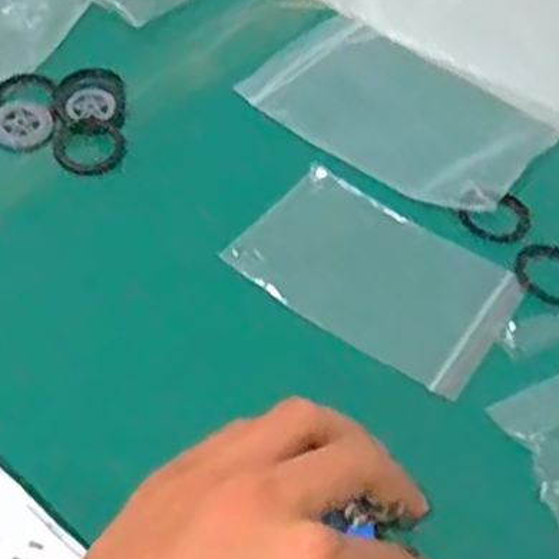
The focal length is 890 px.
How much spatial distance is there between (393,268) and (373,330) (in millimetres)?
40

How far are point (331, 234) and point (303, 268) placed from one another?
3.0cm

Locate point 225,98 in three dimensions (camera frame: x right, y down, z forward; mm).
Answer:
(-31, -106, 514)

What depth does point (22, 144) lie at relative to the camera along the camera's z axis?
47.6cm

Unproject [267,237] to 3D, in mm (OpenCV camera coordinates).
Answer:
(-6, -21, 445)

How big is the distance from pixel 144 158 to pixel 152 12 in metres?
0.13

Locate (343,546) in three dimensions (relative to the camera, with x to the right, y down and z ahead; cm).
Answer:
(1.9, 8.1, 27.5)

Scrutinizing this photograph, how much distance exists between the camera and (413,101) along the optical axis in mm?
523

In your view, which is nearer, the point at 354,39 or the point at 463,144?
the point at 463,144

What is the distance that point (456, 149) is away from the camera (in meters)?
0.50

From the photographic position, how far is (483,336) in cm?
42.8

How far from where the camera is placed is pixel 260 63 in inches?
21.26

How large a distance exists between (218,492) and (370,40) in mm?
357

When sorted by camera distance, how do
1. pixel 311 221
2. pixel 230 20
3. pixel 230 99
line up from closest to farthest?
pixel 311 221 < pixel 230 99 < pixel 230 20

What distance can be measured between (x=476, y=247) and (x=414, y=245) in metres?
0.03

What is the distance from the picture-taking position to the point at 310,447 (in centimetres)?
31.1

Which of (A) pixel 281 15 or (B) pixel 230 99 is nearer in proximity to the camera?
(B) pixel 230 99

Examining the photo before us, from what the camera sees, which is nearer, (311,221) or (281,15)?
(311,221)

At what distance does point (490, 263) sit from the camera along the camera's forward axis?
46.1 centimetres

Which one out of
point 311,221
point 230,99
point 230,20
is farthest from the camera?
point 230,20

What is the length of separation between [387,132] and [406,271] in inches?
3.95

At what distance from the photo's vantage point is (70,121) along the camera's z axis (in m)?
0.49

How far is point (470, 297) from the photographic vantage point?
0.44 metres
